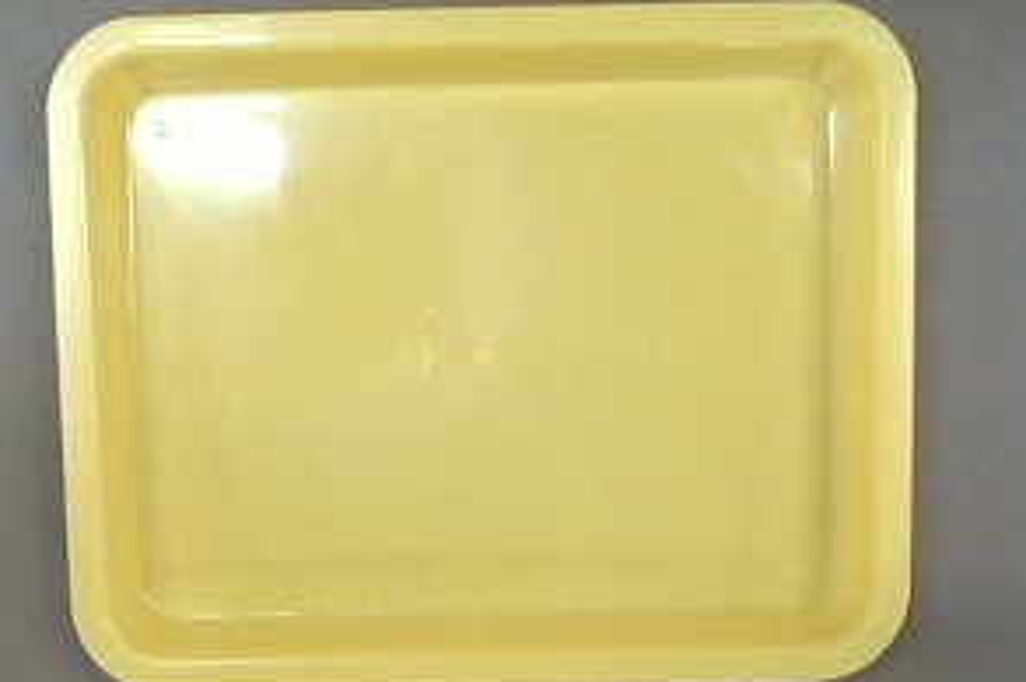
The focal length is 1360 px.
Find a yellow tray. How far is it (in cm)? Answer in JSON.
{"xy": [481, 344], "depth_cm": 55.5}
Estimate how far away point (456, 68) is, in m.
0.537
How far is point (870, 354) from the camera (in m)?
0.541
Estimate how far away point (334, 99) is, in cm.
54.6
